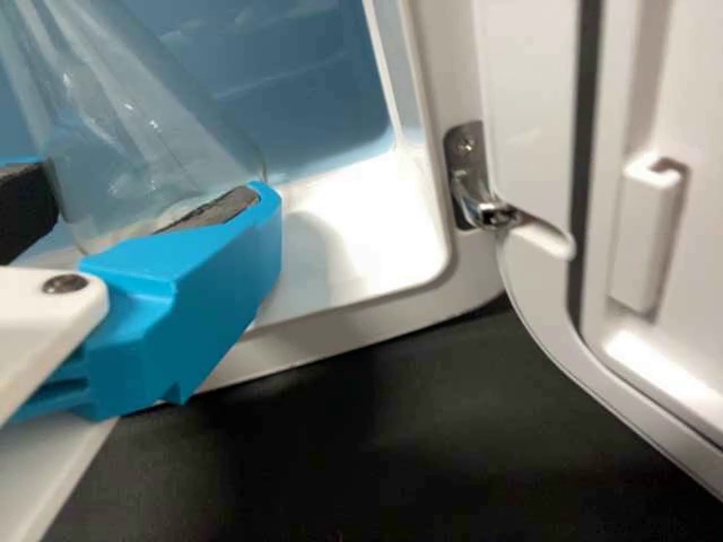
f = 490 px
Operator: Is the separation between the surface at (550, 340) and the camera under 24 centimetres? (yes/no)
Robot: Yes
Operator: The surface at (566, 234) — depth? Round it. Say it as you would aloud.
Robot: Eleven centimetres
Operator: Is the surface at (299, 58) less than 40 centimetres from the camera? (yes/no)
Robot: Yes
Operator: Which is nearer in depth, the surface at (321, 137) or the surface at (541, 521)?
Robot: The surface at (541, 521)
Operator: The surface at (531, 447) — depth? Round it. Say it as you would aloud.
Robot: Fourteen centimetres
